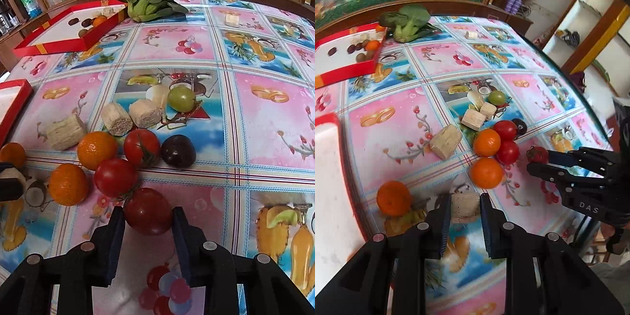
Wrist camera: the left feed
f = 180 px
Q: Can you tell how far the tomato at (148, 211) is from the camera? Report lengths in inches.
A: It's about 4.1 in away.
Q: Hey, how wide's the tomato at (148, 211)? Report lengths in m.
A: 0.031 m, roughly.
